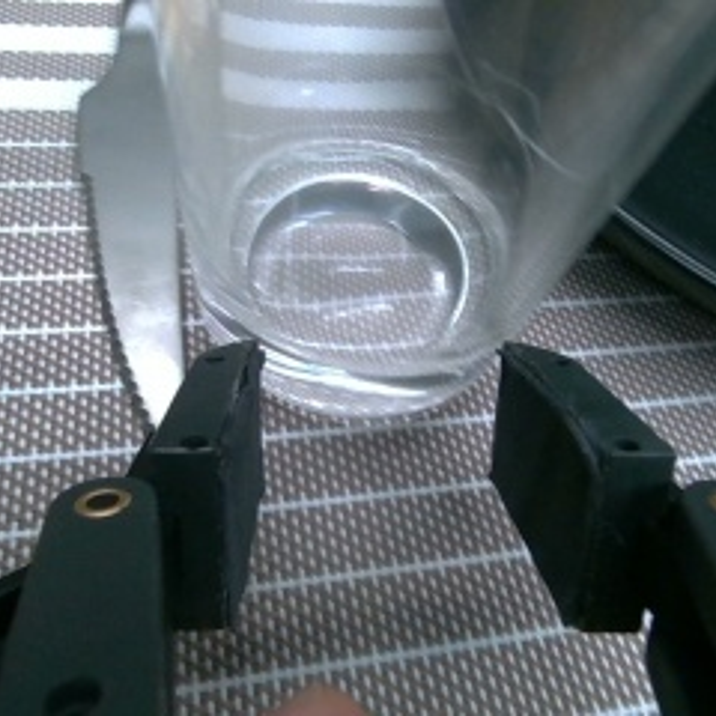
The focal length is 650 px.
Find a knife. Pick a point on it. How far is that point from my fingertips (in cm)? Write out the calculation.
Where the fingertips would meet: pixel (372, 401), depth ≈ 11.4 cm
Knife: pixel (123, 132), depth ≈ 14.9 cm
Ahead = object depth − fingertip depth = 14.9 − 11.4 = 3.5 cm
Right of the fingertips ≈ -5.4 cm
Down from the fingertips ≈ -6.0 cm
Distance = √(ahead² + right² + down²) = √(3.5² + (-5.4)² + (-6.0)²) = 8.8 cm
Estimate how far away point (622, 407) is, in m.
0.077
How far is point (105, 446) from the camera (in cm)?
11.0
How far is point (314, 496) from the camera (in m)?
0.111
